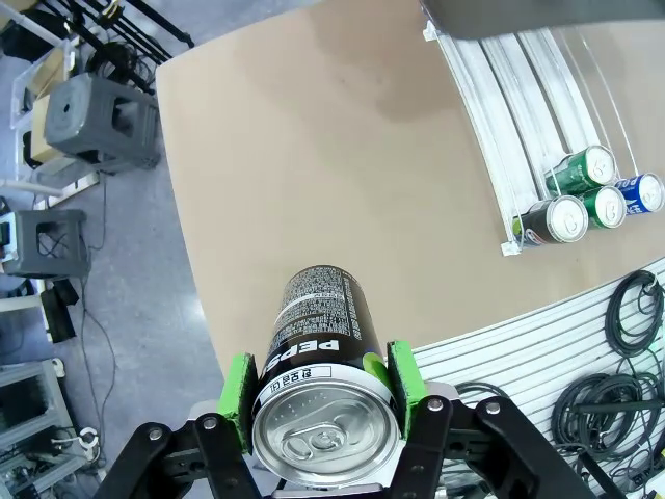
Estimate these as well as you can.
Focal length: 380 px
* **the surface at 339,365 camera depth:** 4.8 inches
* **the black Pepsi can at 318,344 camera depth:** 5.4 inches
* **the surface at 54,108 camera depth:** 43.3 inches
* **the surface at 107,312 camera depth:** 63.1 inches
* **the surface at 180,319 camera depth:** 60.4 inches
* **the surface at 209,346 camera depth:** 59.7 inches
